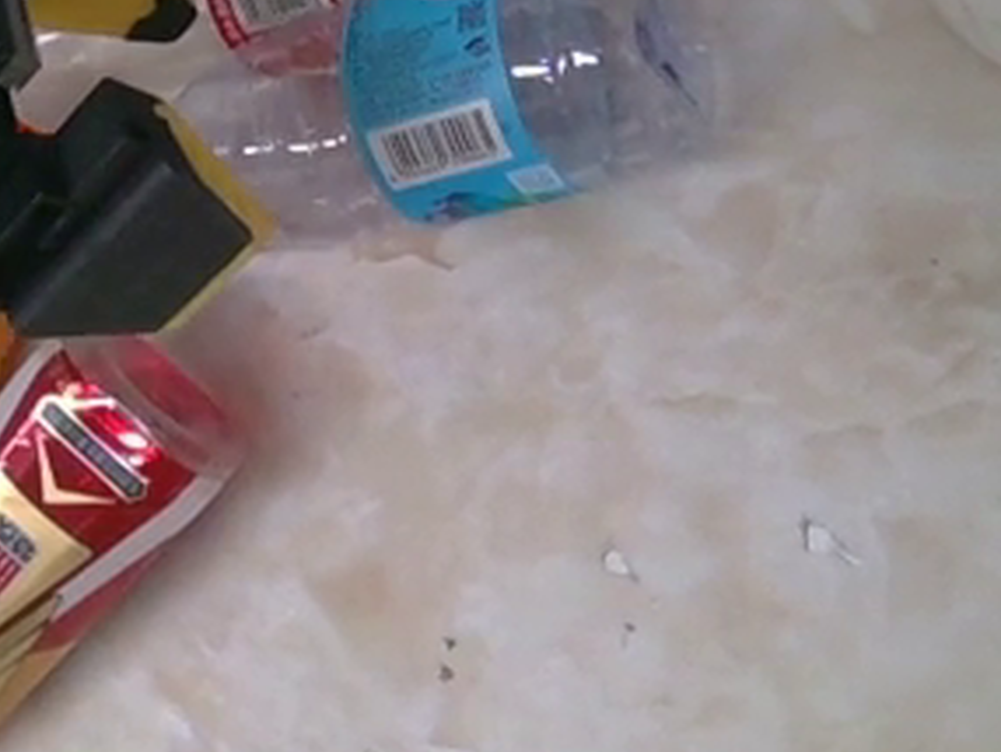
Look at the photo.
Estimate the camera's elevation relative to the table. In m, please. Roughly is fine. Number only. 0.34
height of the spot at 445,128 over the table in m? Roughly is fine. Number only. 0.06
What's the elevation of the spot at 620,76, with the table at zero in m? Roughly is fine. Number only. 0.05
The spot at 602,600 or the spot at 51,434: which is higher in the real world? spot at 51,434
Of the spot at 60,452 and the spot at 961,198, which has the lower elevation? spot at 961,198
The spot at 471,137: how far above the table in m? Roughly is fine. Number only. 0.06
